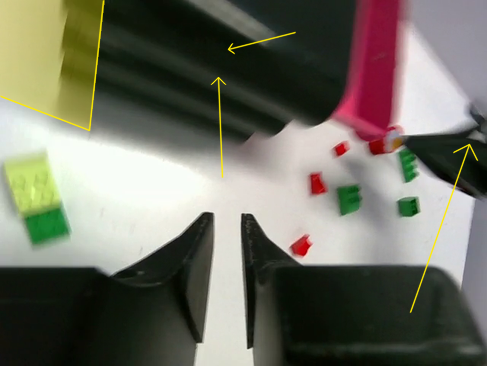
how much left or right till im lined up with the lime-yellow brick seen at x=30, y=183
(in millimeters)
left 168 millimeters
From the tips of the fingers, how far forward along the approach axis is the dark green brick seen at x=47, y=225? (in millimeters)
59 millimeters
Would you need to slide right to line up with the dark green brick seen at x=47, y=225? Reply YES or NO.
NO
